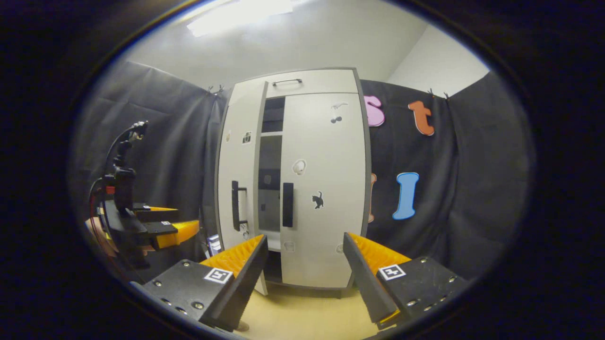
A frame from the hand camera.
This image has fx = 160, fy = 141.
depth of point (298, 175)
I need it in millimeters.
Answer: That's 453mm.
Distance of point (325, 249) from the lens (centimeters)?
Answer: Somewhere near 42.5cm.
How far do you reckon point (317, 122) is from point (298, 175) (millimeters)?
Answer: Close to 204mm.
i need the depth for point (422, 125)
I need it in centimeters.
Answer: I'd say 70.5cm.
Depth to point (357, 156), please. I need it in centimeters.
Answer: Approximately 43.0cm.
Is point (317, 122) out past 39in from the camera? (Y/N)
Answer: N.
